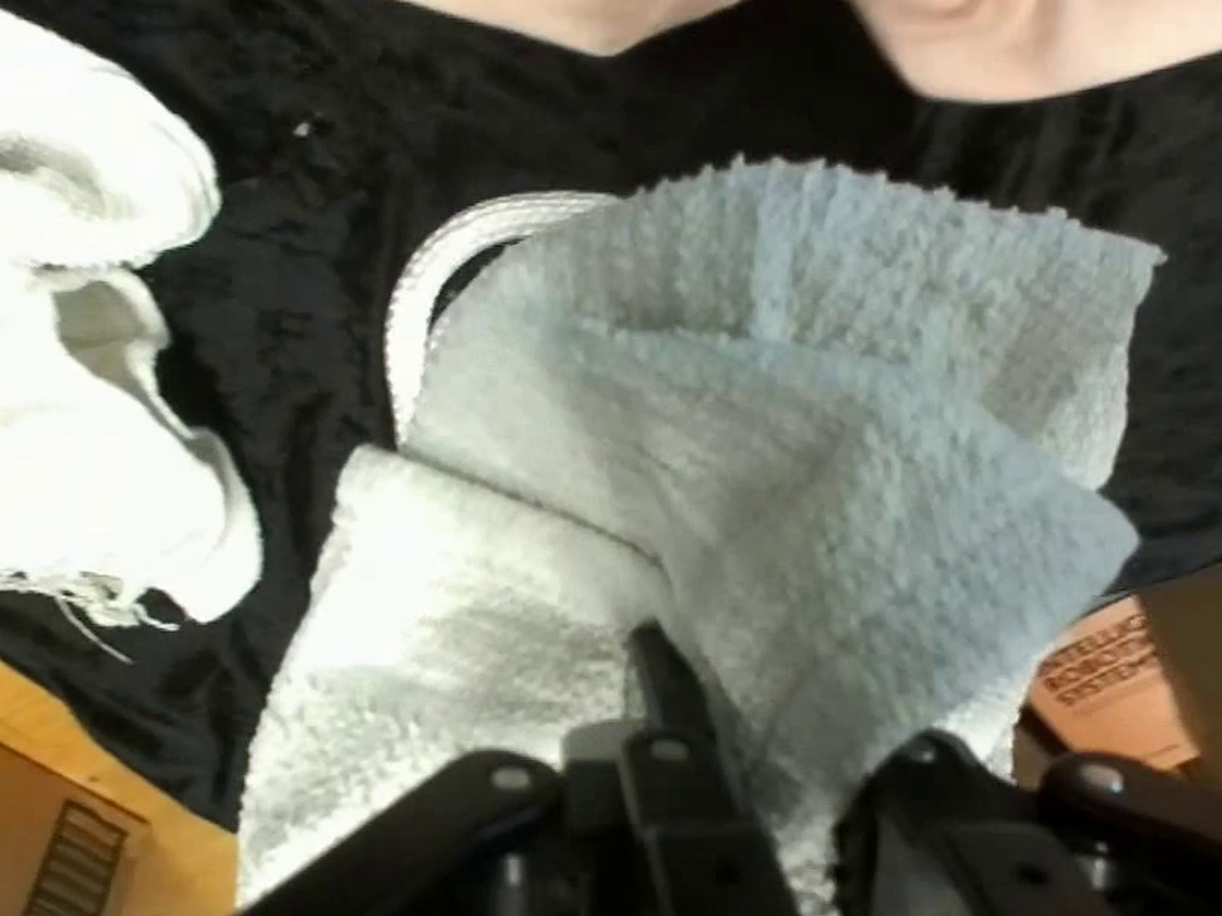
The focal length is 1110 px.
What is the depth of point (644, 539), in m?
0.162
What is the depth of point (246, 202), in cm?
35.9
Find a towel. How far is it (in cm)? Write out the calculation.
Position in the image: (841, 439)
Edge pixels: (334, 517), (1110, 583)
Size in pixels = sqrt((1110 - 334)^2 + (583 - 517)^2) = 779 px
True size: about 11.2 cm
Depth = focal length * true size / size in pixels = 1110 * 11.2 / 779 = 16.0 cm
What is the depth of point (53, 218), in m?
0.323
